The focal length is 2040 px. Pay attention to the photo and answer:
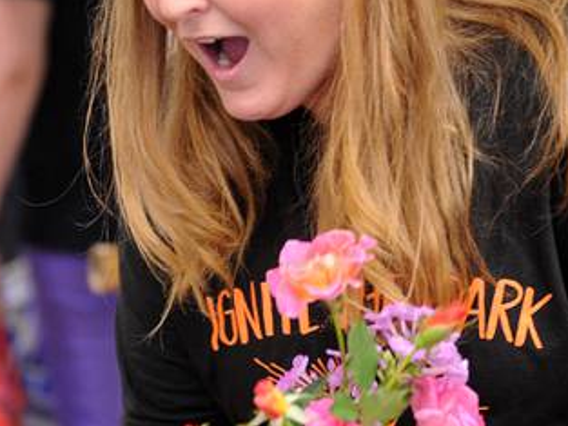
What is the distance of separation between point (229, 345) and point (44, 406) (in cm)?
209

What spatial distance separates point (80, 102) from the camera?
136 inches

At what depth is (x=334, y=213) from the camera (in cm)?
161

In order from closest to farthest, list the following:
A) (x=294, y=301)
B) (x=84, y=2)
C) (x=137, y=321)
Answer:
(x=294, y=301) → (x=137, y=321) → (x=84, y=2)

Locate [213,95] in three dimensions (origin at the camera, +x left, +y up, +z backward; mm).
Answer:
(60, 100, -1740)

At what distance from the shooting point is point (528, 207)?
1589mm

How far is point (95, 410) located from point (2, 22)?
26.5 inches

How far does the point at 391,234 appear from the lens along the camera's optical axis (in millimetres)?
1571

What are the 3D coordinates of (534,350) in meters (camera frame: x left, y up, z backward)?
(-0.19, -0.11, -1.59)

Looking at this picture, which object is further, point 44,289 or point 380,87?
point 44,289

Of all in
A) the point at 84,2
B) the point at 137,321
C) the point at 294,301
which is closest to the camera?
the point at 294,301

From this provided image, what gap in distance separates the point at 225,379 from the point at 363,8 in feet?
1.08

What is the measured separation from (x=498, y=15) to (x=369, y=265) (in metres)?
0.24

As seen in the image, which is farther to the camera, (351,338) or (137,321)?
(137,321)

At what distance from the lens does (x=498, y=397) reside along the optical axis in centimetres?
160

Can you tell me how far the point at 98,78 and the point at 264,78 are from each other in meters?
0.29

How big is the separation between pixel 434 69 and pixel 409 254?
0.15 m

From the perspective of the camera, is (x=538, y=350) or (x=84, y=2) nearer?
(x=538, y=350)

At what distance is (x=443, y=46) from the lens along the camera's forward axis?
161 centimetres

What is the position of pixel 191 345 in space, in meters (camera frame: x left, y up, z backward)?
(0.08, -0.11, -1.72)

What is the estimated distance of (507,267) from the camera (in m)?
1.59

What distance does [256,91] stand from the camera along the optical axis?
162 cm

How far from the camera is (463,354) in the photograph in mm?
1600
